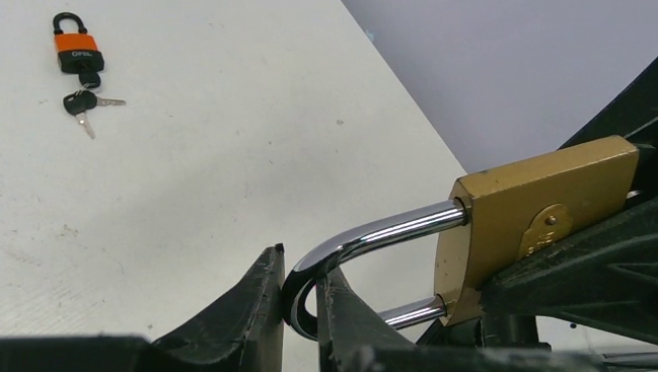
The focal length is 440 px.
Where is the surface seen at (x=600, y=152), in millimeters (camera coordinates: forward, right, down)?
(119, 73, -9)

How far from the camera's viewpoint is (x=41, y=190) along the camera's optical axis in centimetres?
44.0

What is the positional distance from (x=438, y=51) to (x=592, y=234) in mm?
711

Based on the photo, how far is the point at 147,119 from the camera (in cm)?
52.9

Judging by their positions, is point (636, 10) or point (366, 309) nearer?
point (366, 309)

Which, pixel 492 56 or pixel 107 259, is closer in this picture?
pixel 107 259

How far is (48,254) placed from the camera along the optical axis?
41.9 centimetres

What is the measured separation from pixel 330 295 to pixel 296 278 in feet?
0.07

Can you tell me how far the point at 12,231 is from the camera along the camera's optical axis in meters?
0.41

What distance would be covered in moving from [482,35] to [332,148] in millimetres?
312

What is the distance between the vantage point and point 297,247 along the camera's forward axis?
0.56 m

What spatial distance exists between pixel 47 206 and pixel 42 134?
83 millimetres

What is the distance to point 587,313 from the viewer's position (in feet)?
0.47

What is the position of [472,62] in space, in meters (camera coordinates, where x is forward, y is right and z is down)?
(0.749, 0.240, -0.206)

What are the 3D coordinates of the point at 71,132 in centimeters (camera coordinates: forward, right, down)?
(47.9, -28.5, -5.9)

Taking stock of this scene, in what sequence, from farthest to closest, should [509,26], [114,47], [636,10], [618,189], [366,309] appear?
[509,26] > [636,10] > [114,47] > [618,189] > [366,309]

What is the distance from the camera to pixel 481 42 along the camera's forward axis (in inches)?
28.66

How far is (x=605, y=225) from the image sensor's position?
0.13 m

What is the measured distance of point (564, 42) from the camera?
652 mm

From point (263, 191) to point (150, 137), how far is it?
0.15 metres

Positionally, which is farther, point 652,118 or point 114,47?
point 114,47

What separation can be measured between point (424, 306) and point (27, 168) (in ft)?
1.49

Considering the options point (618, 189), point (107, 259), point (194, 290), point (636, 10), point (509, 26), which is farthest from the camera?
point (509, 26)
